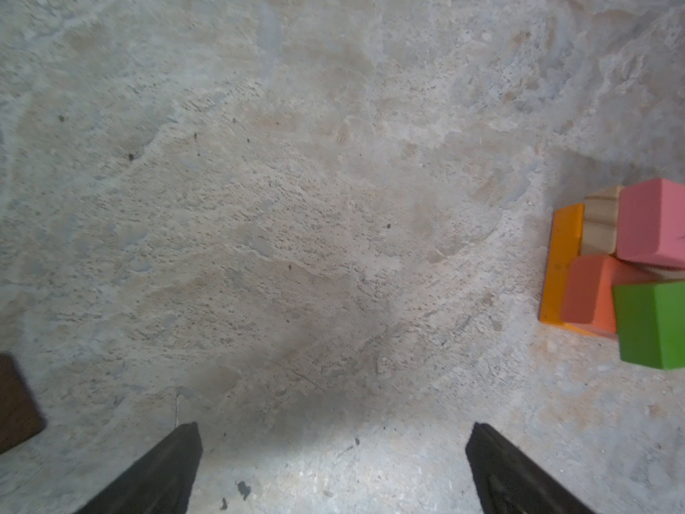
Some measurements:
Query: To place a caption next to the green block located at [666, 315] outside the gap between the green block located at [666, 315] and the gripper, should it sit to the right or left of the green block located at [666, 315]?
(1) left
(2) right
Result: 2
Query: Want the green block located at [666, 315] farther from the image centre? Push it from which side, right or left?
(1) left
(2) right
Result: 1
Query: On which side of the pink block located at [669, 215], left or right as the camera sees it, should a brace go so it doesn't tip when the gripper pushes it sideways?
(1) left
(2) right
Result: 2
